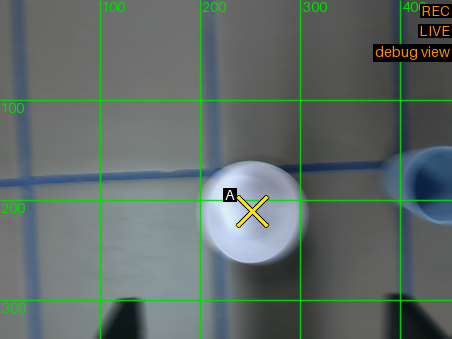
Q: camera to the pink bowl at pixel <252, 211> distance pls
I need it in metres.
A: Roughly 0.514 metres.
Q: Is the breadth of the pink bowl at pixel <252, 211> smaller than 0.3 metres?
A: Yes.
